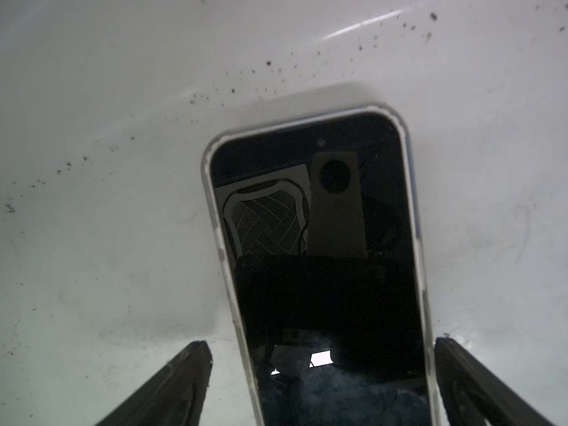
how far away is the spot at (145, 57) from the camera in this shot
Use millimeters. 97 millimeters from the camera.
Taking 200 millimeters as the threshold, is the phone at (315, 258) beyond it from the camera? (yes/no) no
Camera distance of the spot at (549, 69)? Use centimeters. Depth: 7.3 centimeters.
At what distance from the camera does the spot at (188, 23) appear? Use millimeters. I'd say 92 millimeters.
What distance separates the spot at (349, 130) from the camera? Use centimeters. Roughly 8.7 centimeters from the viewpoint.
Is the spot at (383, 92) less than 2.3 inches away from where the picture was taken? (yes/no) no
